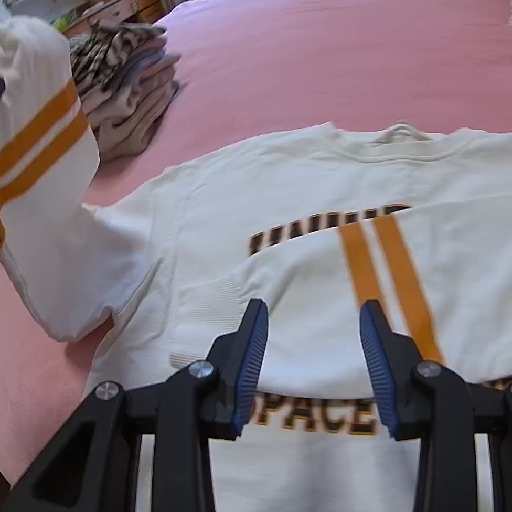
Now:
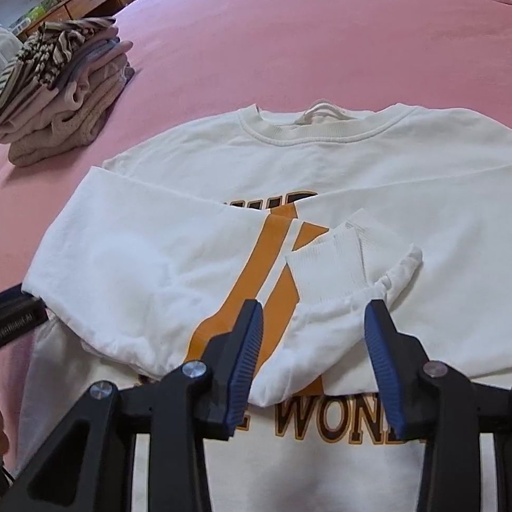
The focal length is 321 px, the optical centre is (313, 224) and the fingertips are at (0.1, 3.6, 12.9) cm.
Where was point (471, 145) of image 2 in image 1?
out of view
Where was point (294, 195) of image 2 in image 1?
[390, 208]
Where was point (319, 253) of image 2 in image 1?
[426, 259]
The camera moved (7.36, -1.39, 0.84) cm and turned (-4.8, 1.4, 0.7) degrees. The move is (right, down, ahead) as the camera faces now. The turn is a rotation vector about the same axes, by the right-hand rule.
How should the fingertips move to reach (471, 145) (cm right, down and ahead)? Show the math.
Match in image 1: out of view, so can't triangulate
Estimated depth ≈ 27.2 cm
Right of the camera ≈ 14.9 cm
Down from the camera ≈ -7.5 cm
Offset = (right, down, depth) - fingertips = (14.9, -7.5, 27.2) - (0.1, 3.6, 12.9) = (14.8, -11.1, 14.3) cm
Between the fingers? no
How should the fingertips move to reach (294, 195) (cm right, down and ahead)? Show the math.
Match in image 1: (390, 208)
Lens distortion: small
Corrected for the turn = (390, 208) rotated by (4.8, -1.4, -0.7) degrees = (382, 180)
Shift in x = 382 - 294 = 88 px
Pixels from centre = 382 - 313 = 69 px
Depth = (focal length * move right - pixels from centre * move ahead) / shift = (321 * 7.36 - 69 * 0.84) / 88 = (2362.56 - 57.96) / 88 = 2304.6 / 88 = 26.2 cm
Right of the camera = (x - centre x) * depth / focal length = (294 - 313) * 26.2 / 321 = -1.6 cm
Down from the camera = (y - centre y) * depth / focal length = (195 - 224) * 26.2 / 321 = -2.4 cm
Offset = (right, down, depth) - fingertips = (-1.6, -2.4, 26.2) - (0.1, 3.6, 12.9) = (-1.7, -6.0, 13.3) cm
Between the fingers? no
